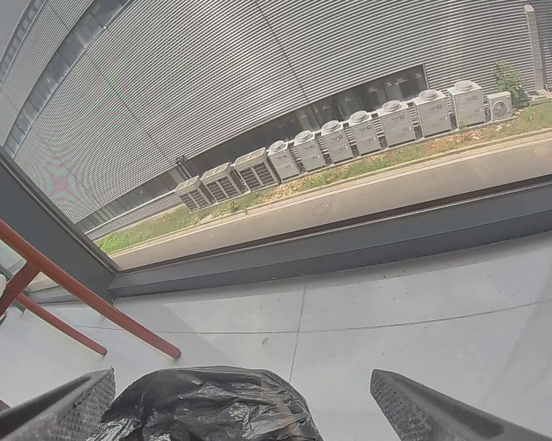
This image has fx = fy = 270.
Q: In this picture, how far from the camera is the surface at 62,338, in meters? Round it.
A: 0.88 m
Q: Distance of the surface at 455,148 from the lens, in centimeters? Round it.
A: 43 cm
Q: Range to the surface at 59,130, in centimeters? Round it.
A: 54 cm
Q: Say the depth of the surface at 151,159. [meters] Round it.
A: 0.57 m
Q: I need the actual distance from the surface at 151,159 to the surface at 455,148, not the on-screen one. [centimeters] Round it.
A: 61 cm
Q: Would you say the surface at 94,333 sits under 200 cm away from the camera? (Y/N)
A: Y
